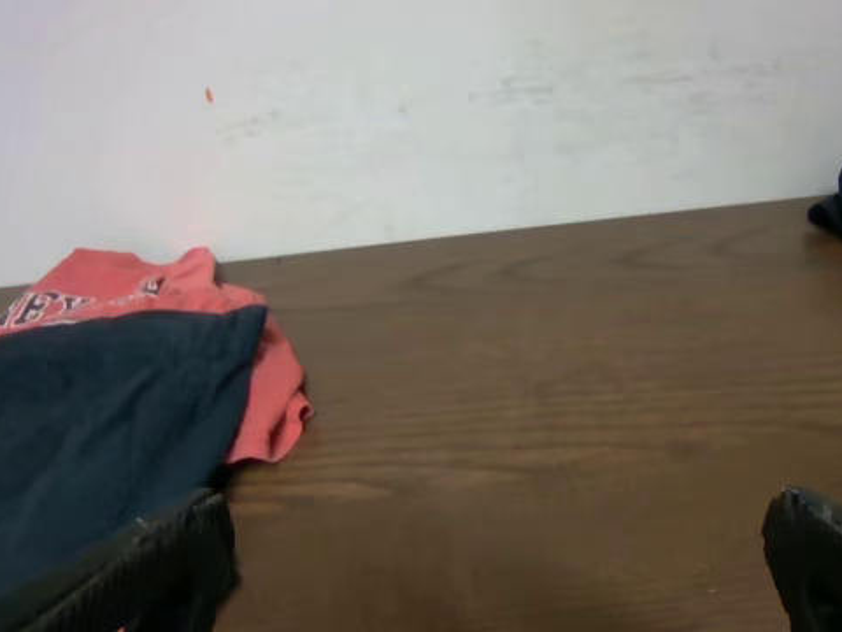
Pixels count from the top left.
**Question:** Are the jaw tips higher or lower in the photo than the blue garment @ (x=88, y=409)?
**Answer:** lower

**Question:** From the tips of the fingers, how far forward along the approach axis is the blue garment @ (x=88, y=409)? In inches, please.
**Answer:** 8.2 inches

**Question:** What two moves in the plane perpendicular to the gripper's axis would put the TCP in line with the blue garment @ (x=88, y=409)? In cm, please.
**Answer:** left by 24.8 centimetres, down by 12.7 centimetres

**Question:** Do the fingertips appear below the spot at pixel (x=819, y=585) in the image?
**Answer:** no

